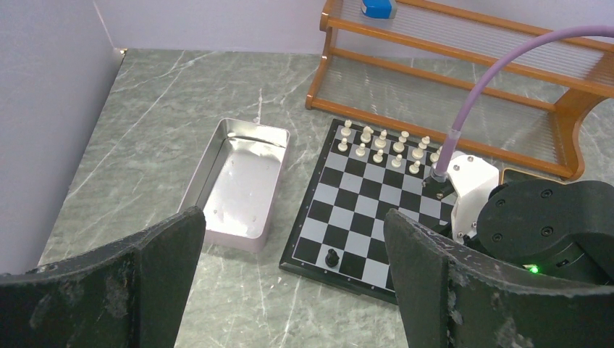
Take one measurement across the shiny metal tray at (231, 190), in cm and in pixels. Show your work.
True span ≈ 12.4 cm
Edge pixels: (193, 174), (275, 193)
Apparent span = sqrt((275 - 193)^2 + (193 - 174)^2) = 84 px
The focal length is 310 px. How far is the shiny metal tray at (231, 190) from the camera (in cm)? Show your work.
Distance from the camera = focal length * true span / apparent span = 310 * 12.4 / 84 = 45.8 cm
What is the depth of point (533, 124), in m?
0.63
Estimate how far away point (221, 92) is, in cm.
60.4
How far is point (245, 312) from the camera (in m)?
0.39
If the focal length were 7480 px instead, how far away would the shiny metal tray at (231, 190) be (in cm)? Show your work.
Distance from the camera = focal length * true span / apparent span = 7480 * 12.4 / 84 = 1104.2 cm
